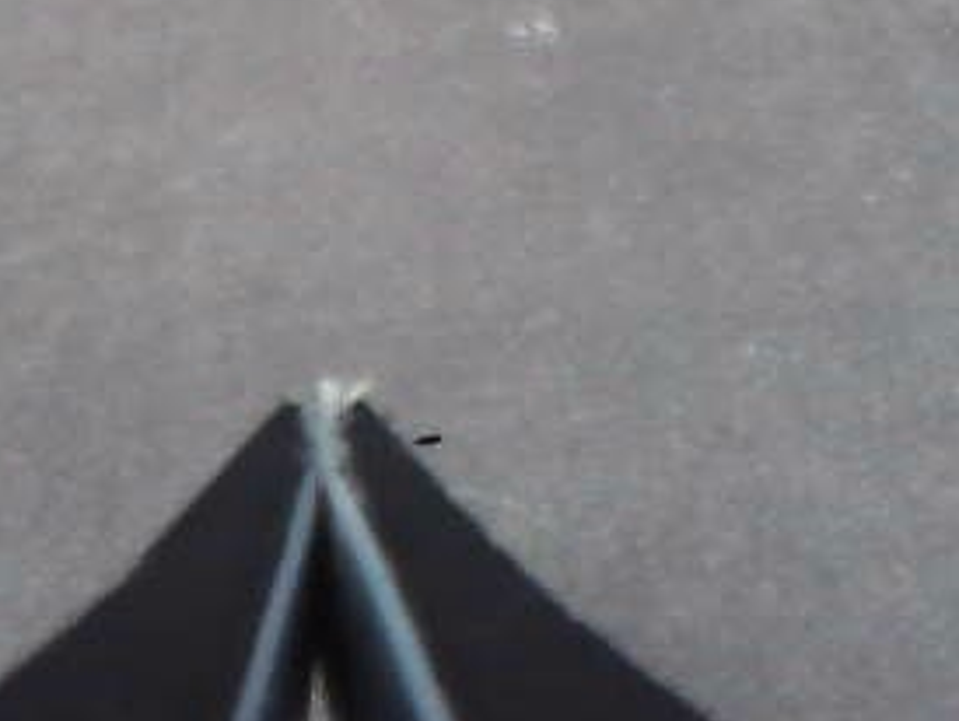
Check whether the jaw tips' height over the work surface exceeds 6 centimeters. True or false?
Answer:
true
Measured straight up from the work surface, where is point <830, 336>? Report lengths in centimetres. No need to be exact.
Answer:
Its height is 0 centimeters.
